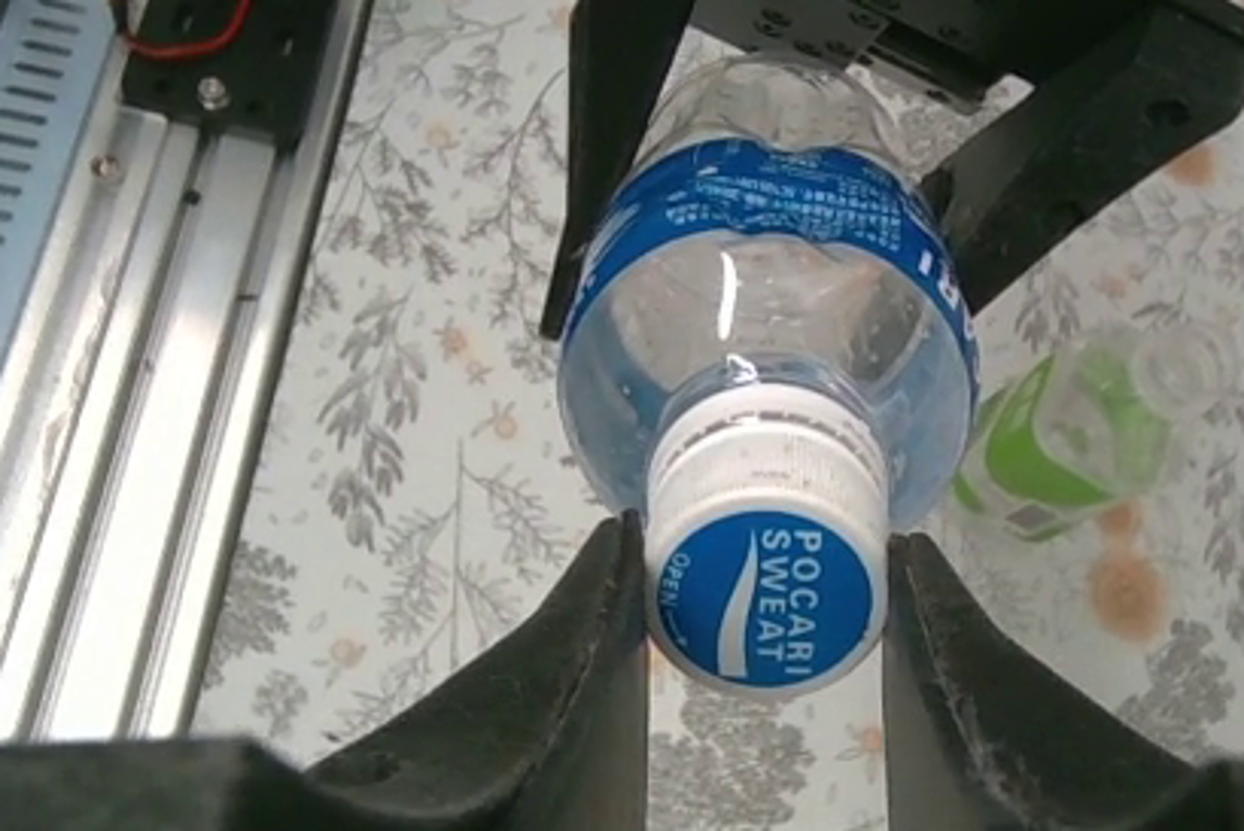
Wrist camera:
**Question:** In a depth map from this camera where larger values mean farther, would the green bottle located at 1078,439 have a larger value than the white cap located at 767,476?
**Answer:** yes

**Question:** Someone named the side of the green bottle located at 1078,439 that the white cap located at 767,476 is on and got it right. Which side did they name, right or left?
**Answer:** left

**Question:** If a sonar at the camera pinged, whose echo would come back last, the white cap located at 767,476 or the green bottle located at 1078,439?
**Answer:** the green bottle

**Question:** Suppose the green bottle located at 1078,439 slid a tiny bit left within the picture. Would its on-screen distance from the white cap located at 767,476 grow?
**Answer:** no

